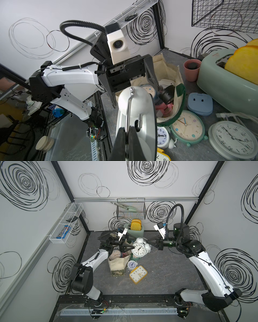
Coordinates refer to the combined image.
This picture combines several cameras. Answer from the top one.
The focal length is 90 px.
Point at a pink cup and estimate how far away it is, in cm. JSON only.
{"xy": [191, 71], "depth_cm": 45.7}
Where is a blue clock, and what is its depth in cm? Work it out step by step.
Location: (199, 103)
Endpoints: (198, 114), (201, 93)
Apparent size = √((201 - 198)² + (114 - 93)²) = 21 px
Real size ≈ 9.4 cm
Depth = focal length × real size / apparent size = 90 × 9.4 / 21 = 40.3 cm
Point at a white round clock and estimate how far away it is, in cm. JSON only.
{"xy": [232, 139], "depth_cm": 30.4}
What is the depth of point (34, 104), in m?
1.090
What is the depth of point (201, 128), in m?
0.350
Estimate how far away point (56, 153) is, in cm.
61.2
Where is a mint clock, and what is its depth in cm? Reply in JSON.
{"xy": [187, 125], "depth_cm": 37.3}
